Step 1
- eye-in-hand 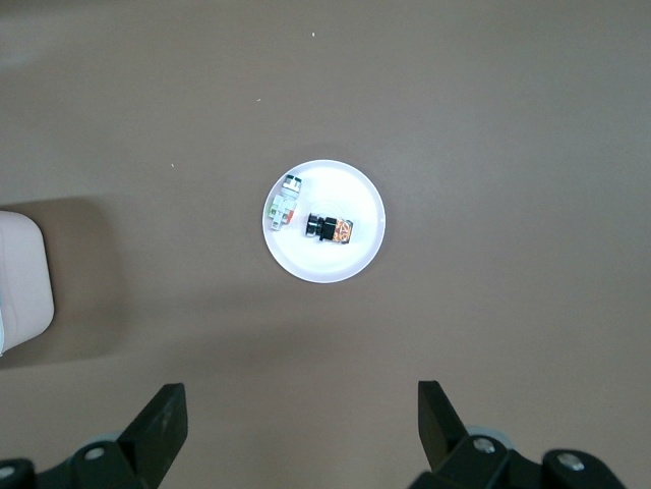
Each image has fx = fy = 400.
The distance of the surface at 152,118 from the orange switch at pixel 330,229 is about 328 mm.
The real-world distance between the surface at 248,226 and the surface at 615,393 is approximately 635 mm.
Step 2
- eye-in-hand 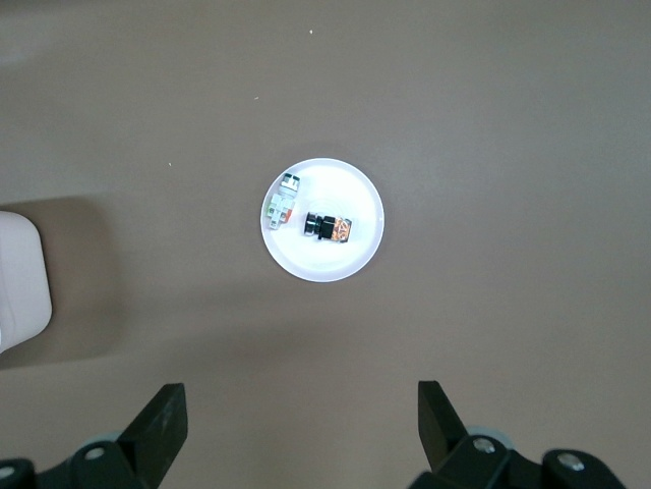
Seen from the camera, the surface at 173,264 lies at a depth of 615 mm.
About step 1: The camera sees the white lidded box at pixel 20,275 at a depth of 548 mm.
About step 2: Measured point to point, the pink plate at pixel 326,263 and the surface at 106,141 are 390 mm apart.
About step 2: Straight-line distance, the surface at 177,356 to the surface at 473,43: 665 mm.
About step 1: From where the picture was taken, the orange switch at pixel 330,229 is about 586 mm away.
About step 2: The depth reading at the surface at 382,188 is 604 mm.
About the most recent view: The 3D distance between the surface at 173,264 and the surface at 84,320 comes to 171 mm.
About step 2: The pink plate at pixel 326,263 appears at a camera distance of 610 mm.
